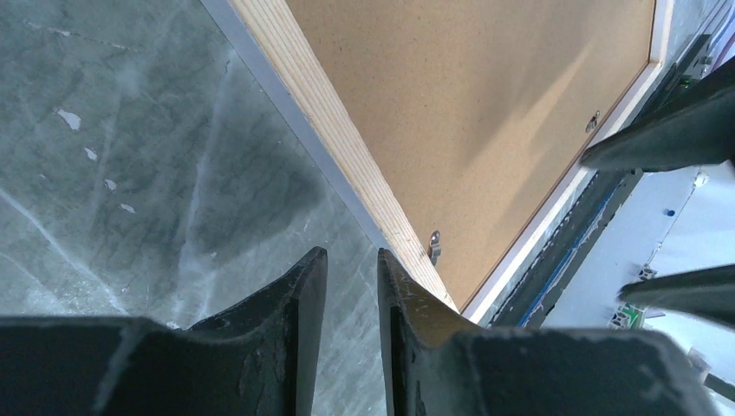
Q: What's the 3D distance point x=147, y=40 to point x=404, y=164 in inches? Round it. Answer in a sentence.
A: Between point x=147, y=40 and point x=404, y=164, the distance is 4 inches.
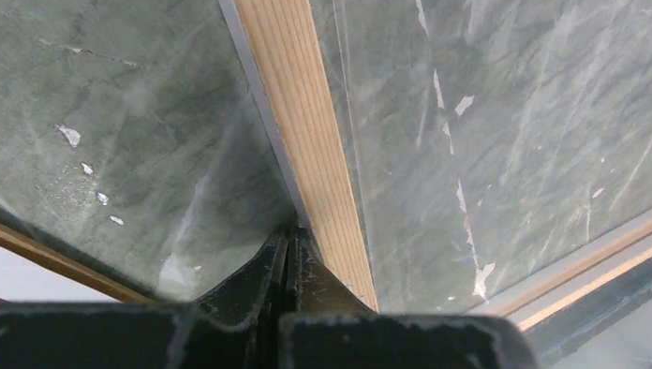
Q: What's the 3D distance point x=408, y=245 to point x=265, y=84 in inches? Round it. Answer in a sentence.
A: Between point x=408, y=245 and point x=265, y=84, the distance is 4 inches.
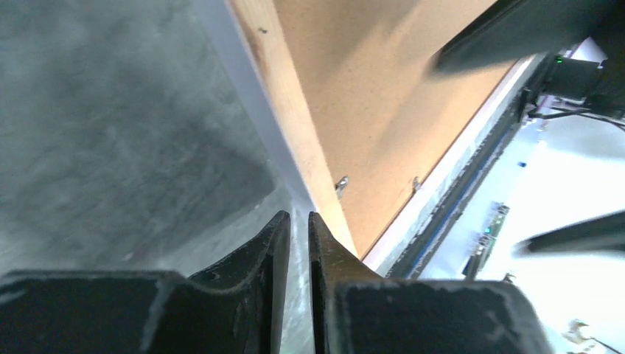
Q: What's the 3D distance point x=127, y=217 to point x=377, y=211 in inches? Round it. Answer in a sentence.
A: Between point x=127, y=217 and point x=377, y=211, the distance is 7 inches.
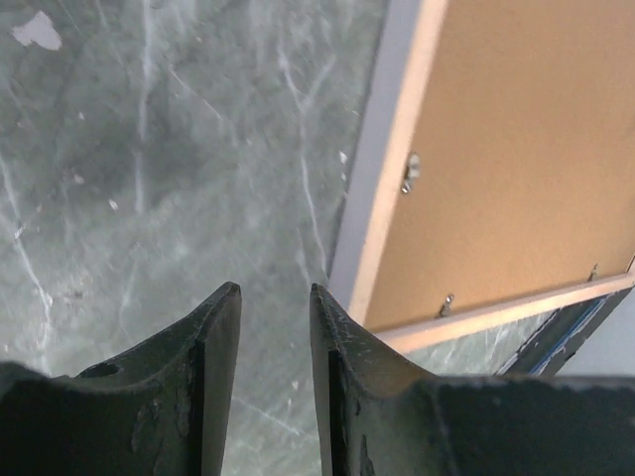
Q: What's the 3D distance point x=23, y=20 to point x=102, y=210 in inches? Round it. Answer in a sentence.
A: Between point x=23, y=20 and point x=102, y=210, the distance is 3 inches.
